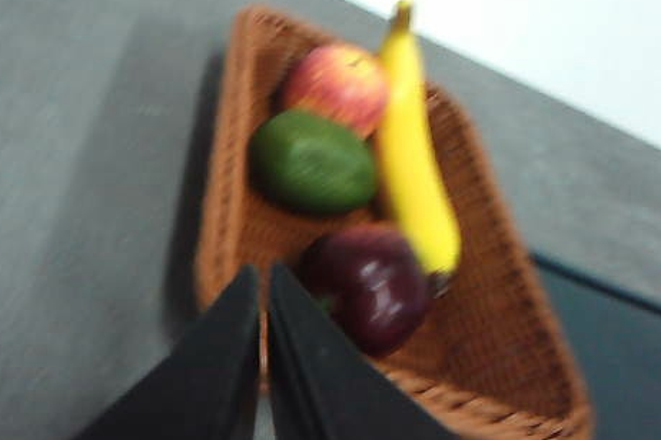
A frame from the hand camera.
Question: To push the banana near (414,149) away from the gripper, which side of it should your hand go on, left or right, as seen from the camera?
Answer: Left

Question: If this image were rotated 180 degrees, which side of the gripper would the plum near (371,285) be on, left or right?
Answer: Left

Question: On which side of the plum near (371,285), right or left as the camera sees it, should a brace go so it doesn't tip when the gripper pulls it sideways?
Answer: Left

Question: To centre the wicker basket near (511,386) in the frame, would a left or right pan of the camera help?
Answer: Right

